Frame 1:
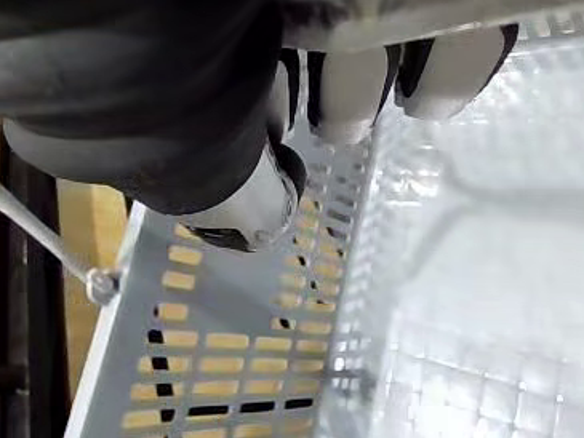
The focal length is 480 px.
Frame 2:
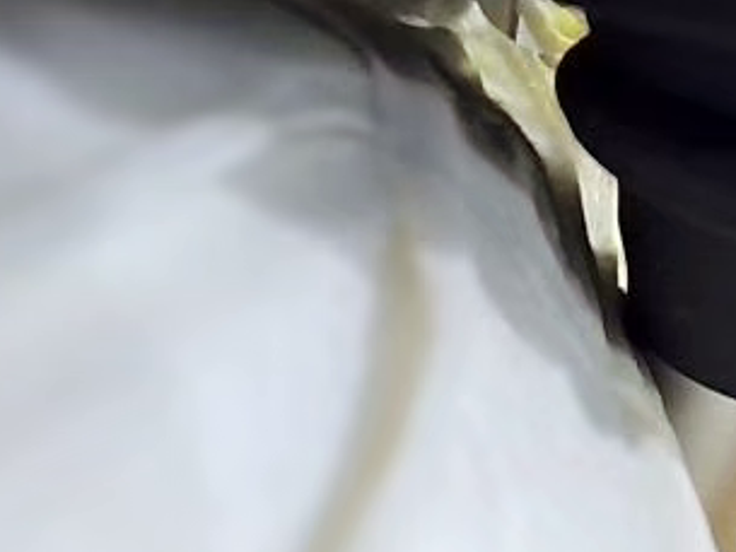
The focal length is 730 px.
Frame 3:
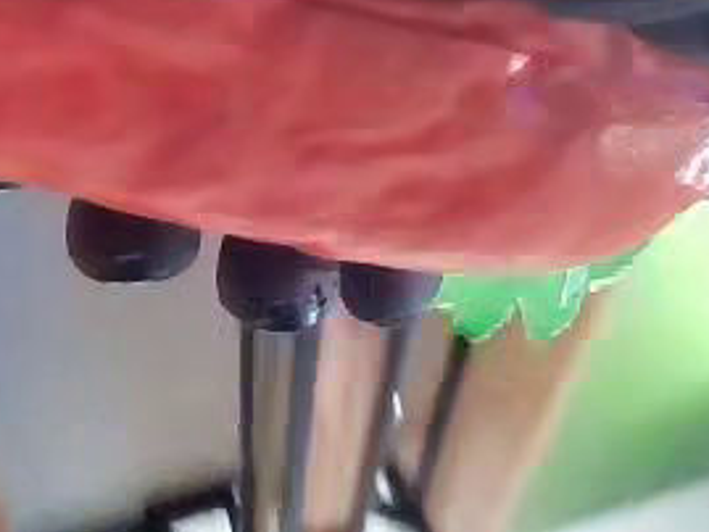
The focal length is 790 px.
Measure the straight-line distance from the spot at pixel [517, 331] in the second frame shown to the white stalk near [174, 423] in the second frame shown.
3.2 cm.
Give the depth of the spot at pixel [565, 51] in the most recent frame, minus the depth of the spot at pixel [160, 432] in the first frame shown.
-16.3 cm.
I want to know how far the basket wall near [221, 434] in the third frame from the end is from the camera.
29.8 cm.
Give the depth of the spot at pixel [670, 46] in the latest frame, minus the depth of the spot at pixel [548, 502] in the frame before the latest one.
2.1 cm.
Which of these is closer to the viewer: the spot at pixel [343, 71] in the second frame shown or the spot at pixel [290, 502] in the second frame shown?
The spot at pixel [290, 502] in the second frame shown.
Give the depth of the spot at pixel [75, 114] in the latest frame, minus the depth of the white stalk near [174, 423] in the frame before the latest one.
2.2 cm.
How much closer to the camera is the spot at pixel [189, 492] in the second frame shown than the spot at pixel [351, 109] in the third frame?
3.0 cm.
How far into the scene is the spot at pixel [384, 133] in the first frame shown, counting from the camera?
37.6 cm.
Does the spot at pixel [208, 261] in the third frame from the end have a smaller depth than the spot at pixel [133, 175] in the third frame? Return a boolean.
False
